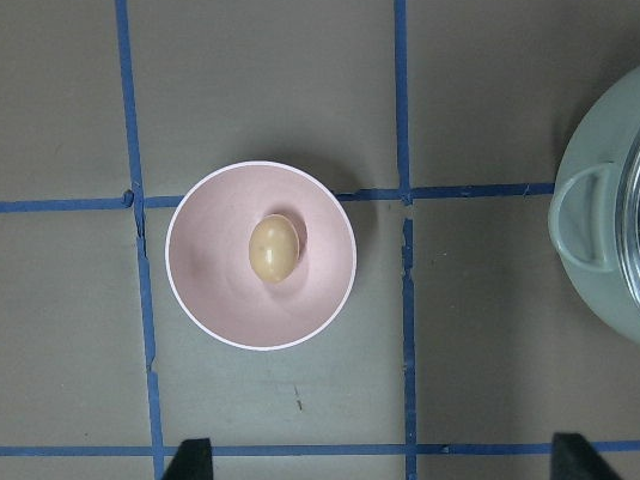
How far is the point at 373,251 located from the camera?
0.490 metres

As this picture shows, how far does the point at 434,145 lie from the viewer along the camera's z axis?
47.4cm

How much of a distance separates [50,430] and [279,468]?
0.222 metres

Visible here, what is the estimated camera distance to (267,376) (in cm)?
51.1

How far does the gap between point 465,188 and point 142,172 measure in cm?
28.4

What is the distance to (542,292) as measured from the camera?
1.579ft

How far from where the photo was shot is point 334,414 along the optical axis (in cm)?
51.0

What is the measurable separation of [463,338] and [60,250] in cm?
37.4

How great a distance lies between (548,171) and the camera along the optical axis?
0.469 metres

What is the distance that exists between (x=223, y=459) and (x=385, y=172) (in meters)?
0.308

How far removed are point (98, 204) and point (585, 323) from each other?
1.463ft

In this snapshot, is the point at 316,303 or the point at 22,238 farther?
the point at 22,238

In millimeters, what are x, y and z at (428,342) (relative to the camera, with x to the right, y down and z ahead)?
(98, 93, 495)

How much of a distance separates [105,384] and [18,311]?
10.5cm

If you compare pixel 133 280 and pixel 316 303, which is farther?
pixel 133 280

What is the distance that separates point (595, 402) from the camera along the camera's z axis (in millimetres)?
489

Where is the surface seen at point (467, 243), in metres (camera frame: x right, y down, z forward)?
(0.129, 0.003, 0.482)

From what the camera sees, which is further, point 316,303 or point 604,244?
point 316,303

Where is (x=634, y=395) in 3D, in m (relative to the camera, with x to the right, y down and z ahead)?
(0.283, 0.140, 0.486)

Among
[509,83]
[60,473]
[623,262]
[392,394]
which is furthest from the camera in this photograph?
[60,473]

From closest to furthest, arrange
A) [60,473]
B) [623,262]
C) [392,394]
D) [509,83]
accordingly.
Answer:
[623,262] < [509,83] < [392,394] < [60,473]

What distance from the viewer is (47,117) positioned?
0.497 metres

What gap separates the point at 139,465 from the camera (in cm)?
53.1
